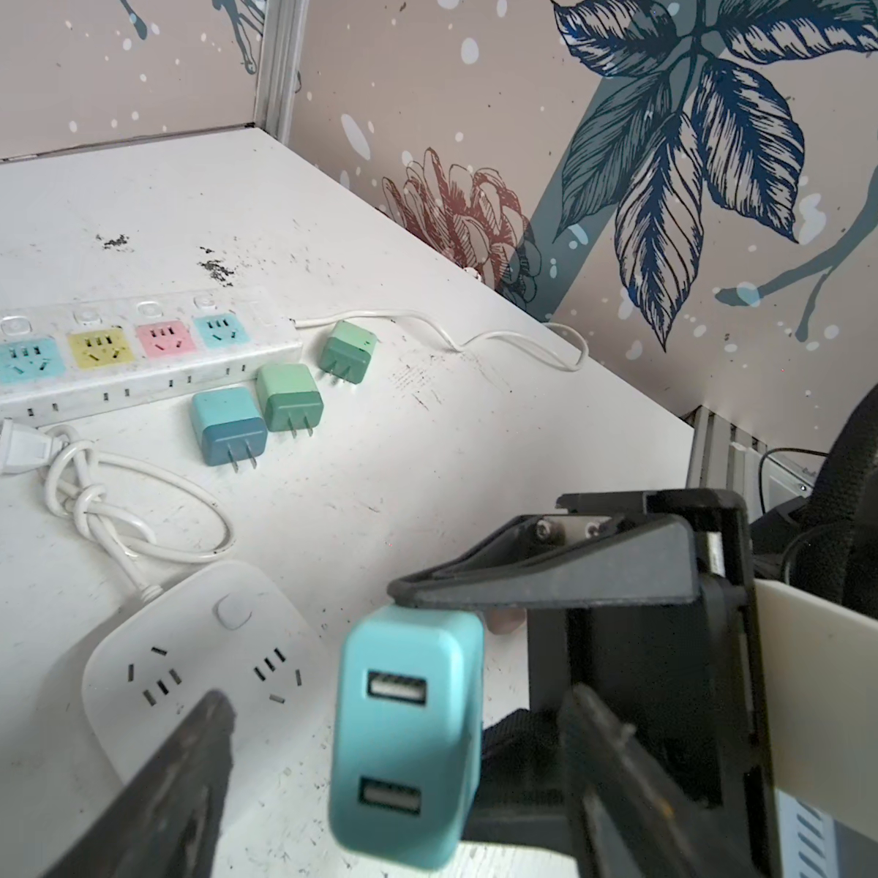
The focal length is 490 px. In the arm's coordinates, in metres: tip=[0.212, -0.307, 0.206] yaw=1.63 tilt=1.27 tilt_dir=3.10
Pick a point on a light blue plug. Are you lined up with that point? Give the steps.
Light blue plug: pixel (405, 773)
Where the gripper would land, going straight down: (388, 715)
Error right in the picture ≈ 0.006 m
Error up in the picture ≈ -0.007 m
Picture right, in the arm's axes = (cos(yaw), sin(yaw)) = (cos(1.63), sin(1.63)) = (-0.059, 0.998)
Picture up, in the arm's axes = (-sin(yaw), cos(yaw)) = (-0.998, -0.059)
Move = error right × picture right + error up × picture up = 0.006 × (-0.059, 0.998) + (-0.007) × (-0.998, -0.059) = (0.007, 0.006) m
Goal = tip + move = (0.212, -0.307) + (0.007, 0.006) = (0.219, -0.301) m
Distance to move = √(0.007² + 0.006²) = 0.009 m
Lined up (within 0.02 m)? 0.009 < 0.02, so yes
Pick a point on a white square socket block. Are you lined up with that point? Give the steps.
White square socket block: pixel (219, 635)
Where the gripper would land, going straight down: (388, 715)
Error right in the picture ≈ -0.036 m
Error up in the picture ≈ 0.078 m
Picture right, in the arm's axes = (cos(yaw), sin(yaw)) = (cos(1.63), sin(1.63)) = (-0.059, 0.998)
Picture up, in the arm's axes = (-sin(yaw), cos(yaw)) = (-0.998, -0.059)
Move = error right × picture right + error up × picture up = -0.036 × (-0.059, 0.998) + 0.078 × (-0.998, -0.059) = (-0.076, -0.041) m
Goal = tip + move = (0.212, -0.307) + (-0.076, -0.041) = (0.136, -0.348) m
Distance to move = √((-0.076)² + (-0.041)²) = 0.086 m
Lined up (within 0.02 m)? 0.086 ≥ 0.02, so no
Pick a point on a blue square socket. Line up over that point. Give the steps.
Blue square socket: pixel (230, 428)
Where the gripper would land, going straight down: (388, 715)
Error right in the picture ≈ -0.060 m
Error up in the picture ≈ 0.209 m
Picture right, in the arm's axes = (cos(yaw), sin(yaw)) = (cos(1.63), sin(1.63)) = (-0.059, 0.998)
Picture up, in the arm's axes = (-sin(yaw), cos(yaw)) = (-0.998, -0.059)
Move = error right × picture right + error up × picture up = -0.060 × (-0.059, 0.998) + 0.209 × (-0.998, -0.059) = (-0.205, -0.072) m
Goal = tip + move = (0.212, -0.307) + (-0.205, -0.072) = (0.007, -0.379) m
Distance to move = √((-0.205)² + (-0.072)²) = 0.217 m
Lined up to begin with (within 0.02 m)? 0.217 ≥ 0.02, so no
